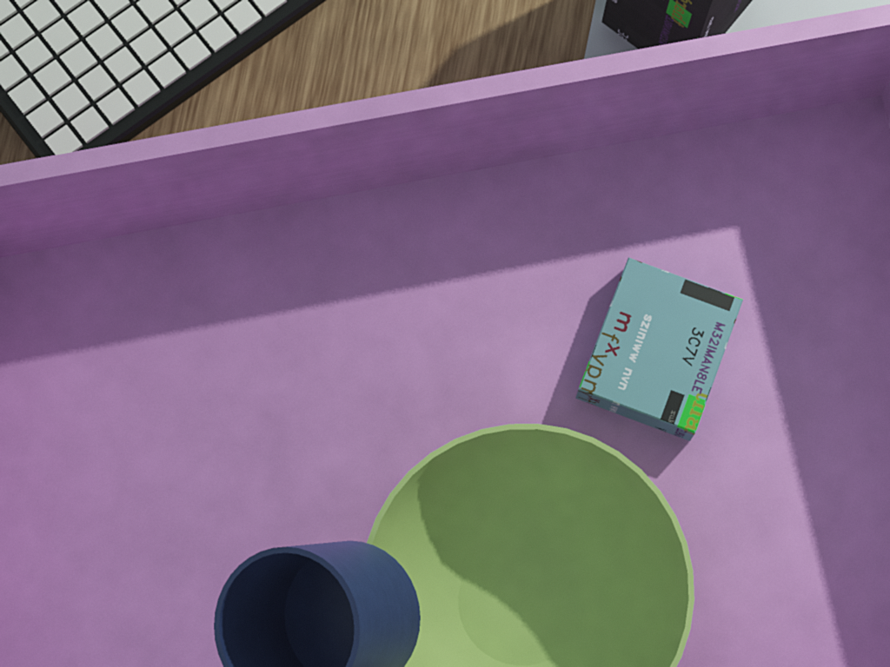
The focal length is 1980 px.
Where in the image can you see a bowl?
[539, 554]

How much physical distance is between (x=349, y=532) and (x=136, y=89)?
29.6 cm

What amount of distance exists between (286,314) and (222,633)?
0.235 m

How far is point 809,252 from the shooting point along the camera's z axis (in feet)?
3.874

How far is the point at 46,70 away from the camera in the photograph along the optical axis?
46.87 inches

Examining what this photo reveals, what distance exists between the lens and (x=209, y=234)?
1.179m

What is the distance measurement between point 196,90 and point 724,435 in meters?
0.378

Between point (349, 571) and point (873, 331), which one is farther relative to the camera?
point (873, 331)

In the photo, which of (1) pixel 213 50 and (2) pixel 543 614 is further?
(1) pixel 213 50

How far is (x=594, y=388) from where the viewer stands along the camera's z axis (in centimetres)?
113.3

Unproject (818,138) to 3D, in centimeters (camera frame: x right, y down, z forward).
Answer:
(22.6, -11.8, 119.9)

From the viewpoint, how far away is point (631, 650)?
3.603 feet

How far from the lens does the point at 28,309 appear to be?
1166 millimetres

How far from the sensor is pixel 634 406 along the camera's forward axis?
113.1 cm

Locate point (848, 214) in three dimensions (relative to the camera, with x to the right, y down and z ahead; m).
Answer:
(0.242, -0.071, 1.187)

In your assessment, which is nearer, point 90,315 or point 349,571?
point 349,571

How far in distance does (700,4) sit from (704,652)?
36.4cm

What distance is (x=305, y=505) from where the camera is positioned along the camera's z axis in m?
1.139
